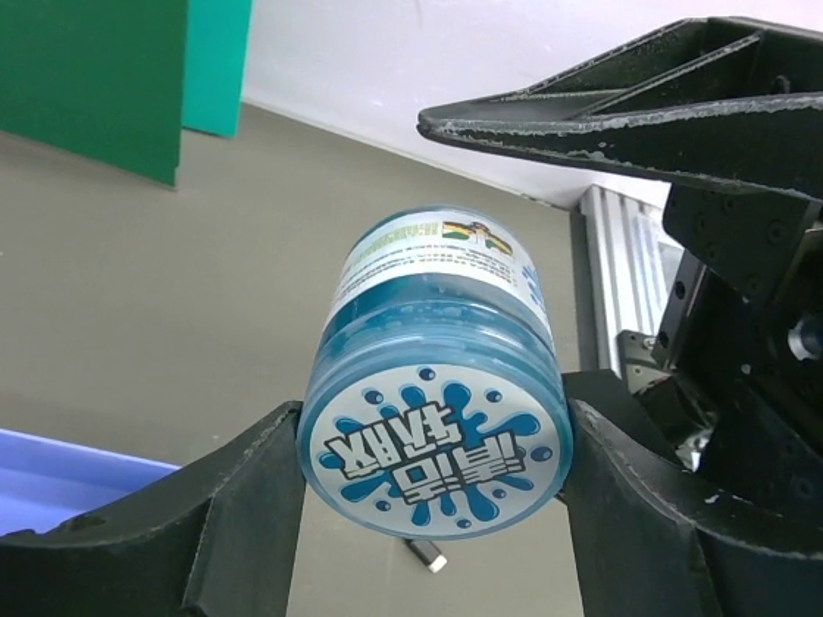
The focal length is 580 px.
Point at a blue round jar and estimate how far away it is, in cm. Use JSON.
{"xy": [438, 437], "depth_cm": 12.4}
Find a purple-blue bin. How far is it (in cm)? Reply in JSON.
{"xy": [16, 481], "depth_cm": 36.3}
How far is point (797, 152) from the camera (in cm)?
10.5
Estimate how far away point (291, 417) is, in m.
0.131
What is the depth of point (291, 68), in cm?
61.0
